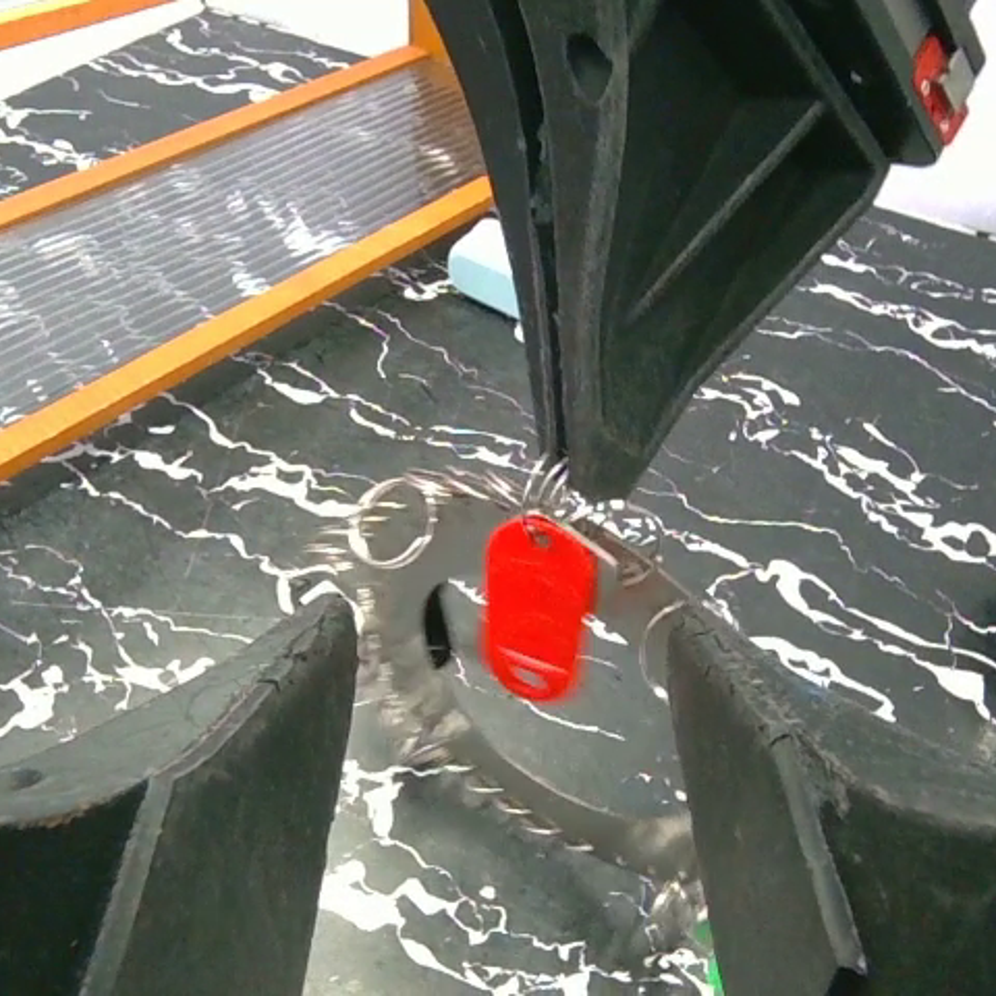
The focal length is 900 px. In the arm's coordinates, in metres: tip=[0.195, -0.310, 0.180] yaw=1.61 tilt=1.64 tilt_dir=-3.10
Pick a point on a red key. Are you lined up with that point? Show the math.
Red key: pixel (536, 559)
Going straight down, the gripper lands at: (476, 944)
Gap right in the picture ≈ 0.006 m
Gap up in the picture ≈ 0.024 m
Picture right, in the arm's axes = (cos(yaw), sin(yaw)) = (cos(1.61), sin(1.61)) = (-0.039, 0.999)
Picture up, in the arm's axes = (-sin(yaw), cos(yaw)) = (-0.999, -0.039)
Move = gap right × picture right + gap up × picture up = 0.006 × (-0.039, 0.999) + 0.024 × (-0.999, -0.039) = (-0.024, 0.005) m
Goal = tip + move = (0.195, -0.310) + (-0.024, 0.005) = (0.171, -0.305) m
Distance to move = √((-0.024)² + 0.005²) = 0.025 m
Lined up (within 0.02 m)? 0.025 ≥ 0.02, so no
